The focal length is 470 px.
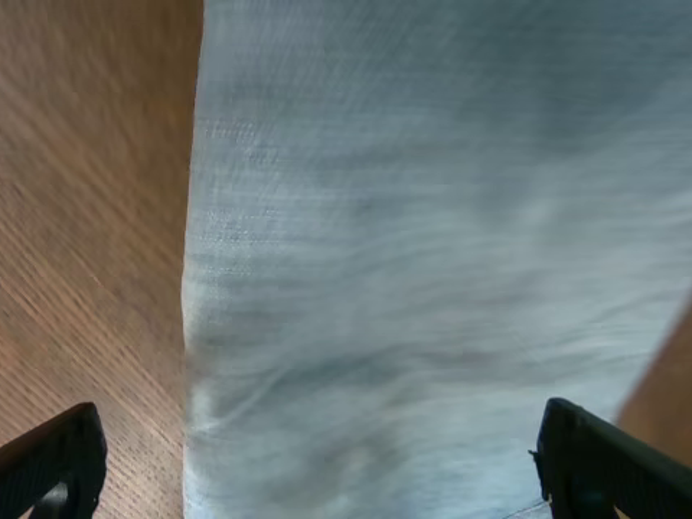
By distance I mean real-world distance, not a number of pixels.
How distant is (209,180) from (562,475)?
0.368 ft

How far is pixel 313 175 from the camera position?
14.1cm

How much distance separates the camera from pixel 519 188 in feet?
0.530

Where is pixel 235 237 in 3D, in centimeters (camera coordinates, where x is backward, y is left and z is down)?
(-14.3, 3.4, -0.7)

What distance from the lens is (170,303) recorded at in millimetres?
147

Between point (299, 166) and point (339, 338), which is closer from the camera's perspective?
point (299, 166)

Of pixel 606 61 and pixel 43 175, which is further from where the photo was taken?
pixel 606 61

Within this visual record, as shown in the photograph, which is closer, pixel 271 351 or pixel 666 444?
pixel 271 351

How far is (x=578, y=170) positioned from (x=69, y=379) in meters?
0.186

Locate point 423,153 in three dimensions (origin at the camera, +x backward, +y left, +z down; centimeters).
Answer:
(-14.8, -2.4, -3.3)

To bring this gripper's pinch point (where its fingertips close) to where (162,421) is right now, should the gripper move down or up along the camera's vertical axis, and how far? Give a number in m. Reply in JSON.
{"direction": "down", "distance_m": 0.024}

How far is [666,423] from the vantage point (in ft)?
0.801

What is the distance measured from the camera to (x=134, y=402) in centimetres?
15.7

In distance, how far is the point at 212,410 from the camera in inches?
6.44

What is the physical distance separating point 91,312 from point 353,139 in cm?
9.7

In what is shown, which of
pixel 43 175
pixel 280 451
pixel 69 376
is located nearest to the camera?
pixel 43 175

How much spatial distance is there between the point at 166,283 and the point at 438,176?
0.304 feet

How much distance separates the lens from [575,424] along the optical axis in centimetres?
8.4

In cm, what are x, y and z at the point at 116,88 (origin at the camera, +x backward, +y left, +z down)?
(-12.0, 6.0, -4.5)

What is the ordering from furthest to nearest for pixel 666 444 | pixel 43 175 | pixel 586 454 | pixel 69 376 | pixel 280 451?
pixel 666 444 → pixel 280 451 → pixel 69 376 → pixel 43 175 → pixel 586 454

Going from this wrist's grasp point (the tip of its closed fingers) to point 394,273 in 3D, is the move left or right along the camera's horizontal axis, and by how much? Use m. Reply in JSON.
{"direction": "right", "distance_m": 0.021}

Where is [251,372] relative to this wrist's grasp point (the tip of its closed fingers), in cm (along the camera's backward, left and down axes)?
(-6.6, 2.8, 0.5)

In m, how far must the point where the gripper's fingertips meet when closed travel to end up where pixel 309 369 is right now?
0.071

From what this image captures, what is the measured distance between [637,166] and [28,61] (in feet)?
0.639

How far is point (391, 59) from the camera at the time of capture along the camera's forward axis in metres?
0.134

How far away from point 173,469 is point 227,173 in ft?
0.377

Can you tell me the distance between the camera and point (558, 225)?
0.172 meters
